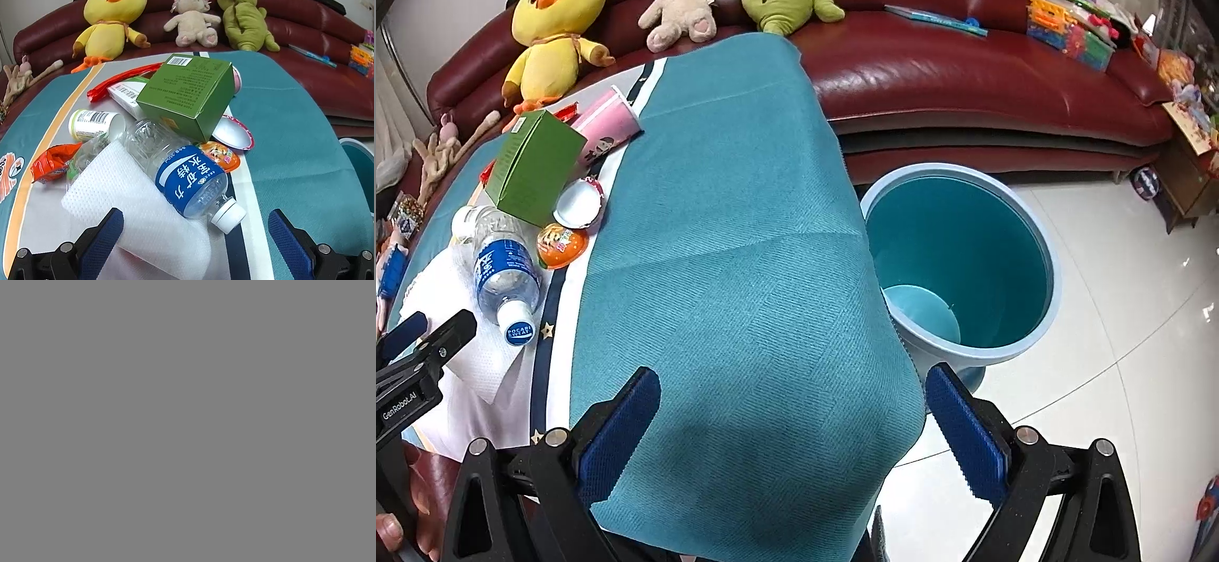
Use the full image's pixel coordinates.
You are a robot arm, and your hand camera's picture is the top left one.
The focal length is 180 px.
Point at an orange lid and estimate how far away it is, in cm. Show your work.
Position in the image: (220, 157)
Edge pixels: (207, 142), (236, 168)
Size in the image = sqrt((236 - 207)**2 + (168 - 142)**2) = 39 px
Real size ~ 4.9 cm
Distance from the camera = focal length * real size / size in the image = 180 * 4.9 / 39 = 22.6 cm
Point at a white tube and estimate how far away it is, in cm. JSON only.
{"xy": [92, 124], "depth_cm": 22.6}
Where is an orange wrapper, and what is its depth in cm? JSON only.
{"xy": [50, 162], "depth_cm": 18.2}
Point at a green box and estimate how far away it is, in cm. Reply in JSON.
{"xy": [187, 94], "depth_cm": 19.7}
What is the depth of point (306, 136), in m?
0.25
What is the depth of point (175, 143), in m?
0.19
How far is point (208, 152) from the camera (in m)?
0.21
